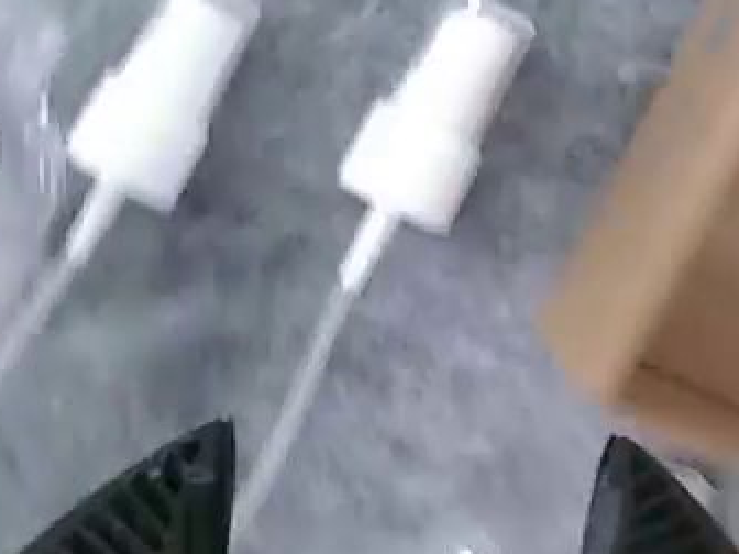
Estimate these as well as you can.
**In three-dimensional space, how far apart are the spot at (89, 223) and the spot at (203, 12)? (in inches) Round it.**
~2 inches.

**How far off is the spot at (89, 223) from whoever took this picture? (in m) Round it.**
~0.21 metres.

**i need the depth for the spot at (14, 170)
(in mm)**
~207 millimetres.

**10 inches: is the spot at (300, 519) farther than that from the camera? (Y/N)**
N.

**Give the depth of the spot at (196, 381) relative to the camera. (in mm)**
~214 millimetres.

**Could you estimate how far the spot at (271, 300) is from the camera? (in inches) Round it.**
~8 inches.

